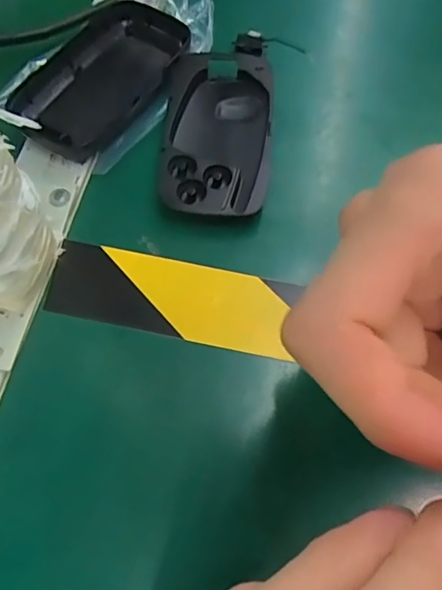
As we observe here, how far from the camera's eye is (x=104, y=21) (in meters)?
0.308

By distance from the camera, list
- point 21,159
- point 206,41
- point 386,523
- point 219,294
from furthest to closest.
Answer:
point 206,41
point 21,159
point 219,294
point 386,523

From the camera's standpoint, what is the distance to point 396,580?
0.085 m

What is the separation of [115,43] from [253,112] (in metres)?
0.096

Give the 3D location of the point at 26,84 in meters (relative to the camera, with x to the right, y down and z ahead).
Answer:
(-0.109, -0.118, 0.288)

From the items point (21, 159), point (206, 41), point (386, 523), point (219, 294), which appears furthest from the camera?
point (206, 41)

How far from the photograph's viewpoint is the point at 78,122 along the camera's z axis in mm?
278

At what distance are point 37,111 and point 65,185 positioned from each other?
53mm

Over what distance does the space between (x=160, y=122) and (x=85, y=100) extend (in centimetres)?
5.1

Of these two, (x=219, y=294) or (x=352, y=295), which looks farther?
(x=219, y=294)

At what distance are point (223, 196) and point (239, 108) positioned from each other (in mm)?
66

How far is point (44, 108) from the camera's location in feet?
0.939

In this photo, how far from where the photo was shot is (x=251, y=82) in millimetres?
282

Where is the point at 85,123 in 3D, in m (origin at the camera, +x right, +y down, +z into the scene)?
(-0.074, -0.093, 0.278)

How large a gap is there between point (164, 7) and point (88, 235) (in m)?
0.154

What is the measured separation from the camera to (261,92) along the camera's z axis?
0.280 m

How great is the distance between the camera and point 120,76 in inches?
11.52

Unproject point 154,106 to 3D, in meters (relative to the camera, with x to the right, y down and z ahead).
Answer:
(-0.037, -0.104, 0.282)

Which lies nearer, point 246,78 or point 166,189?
point 166,189

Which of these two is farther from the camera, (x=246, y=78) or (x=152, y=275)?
(x=246, y=78)

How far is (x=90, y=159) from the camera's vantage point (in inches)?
10.59

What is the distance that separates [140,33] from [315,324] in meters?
0.265

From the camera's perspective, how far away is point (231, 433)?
1.191ft
